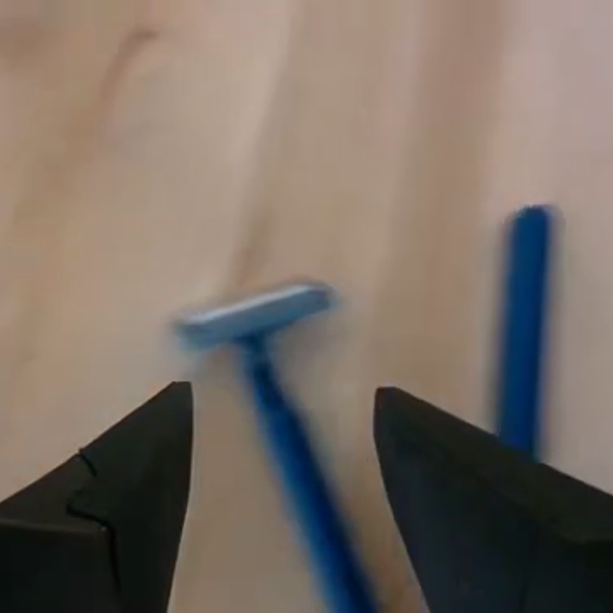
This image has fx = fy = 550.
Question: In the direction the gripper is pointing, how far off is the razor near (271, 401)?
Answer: 34 mm.

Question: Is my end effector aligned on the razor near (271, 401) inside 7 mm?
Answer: No.

